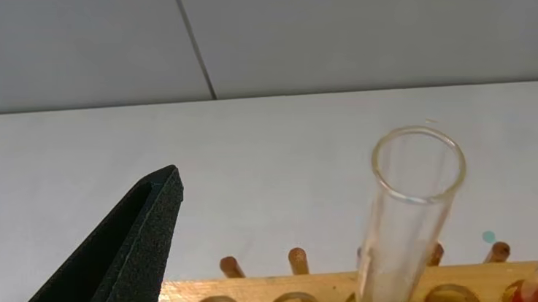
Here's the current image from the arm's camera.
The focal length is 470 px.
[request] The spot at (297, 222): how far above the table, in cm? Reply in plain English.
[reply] The spot at (297, 222) is 0.0 centimeters above the table.
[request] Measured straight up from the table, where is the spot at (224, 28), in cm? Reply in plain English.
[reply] Measured up from the table, the spot at (224, 28) is at 6.4 centimeters.
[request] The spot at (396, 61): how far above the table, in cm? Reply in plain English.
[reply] Measured up from the table, the spot at (396, 61) is at 2.5 centimeters.
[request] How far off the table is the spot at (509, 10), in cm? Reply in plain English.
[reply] Measured up from the table, the spot at (509, 10) is at 6.4 centimeters.
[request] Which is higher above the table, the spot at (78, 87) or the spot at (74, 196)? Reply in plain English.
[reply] Of the spot at (78, 87) and the spot at (74, 196), the spot at (78, 87) is higher.
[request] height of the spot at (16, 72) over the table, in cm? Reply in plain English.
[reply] Measured up from the table, the spot at (16, 72) is at 3.8 centimeters.
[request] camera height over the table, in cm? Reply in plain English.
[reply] The camera is 26.5 centimeters above the table.
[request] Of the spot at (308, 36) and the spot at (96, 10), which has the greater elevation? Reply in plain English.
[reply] The one that's higher is the spot at (96, 10).
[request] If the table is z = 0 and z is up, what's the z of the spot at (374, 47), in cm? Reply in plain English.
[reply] Relative to the table, the height of the spot at (374, 47) is 4.0 centimeters.
